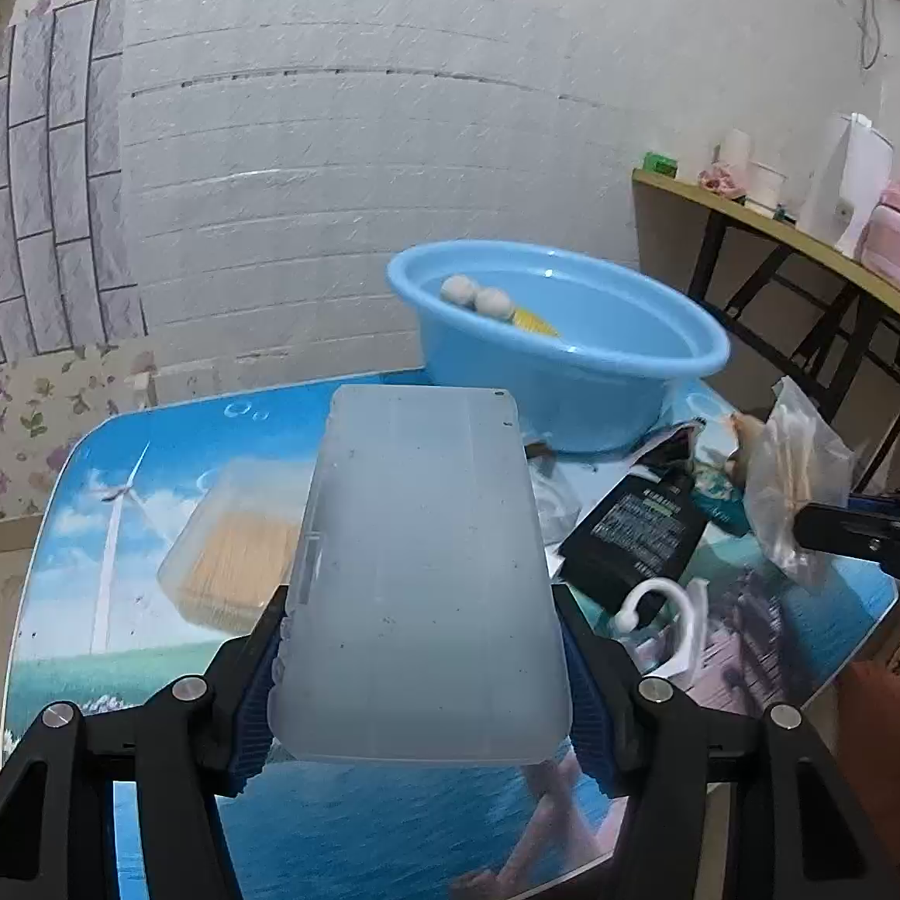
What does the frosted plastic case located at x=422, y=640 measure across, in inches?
Around 2.3 in.
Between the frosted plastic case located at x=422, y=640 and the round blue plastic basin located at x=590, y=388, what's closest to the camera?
The frosted plastic case.
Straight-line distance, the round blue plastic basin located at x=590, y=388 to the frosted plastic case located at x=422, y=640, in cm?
Around 20.4 cm.
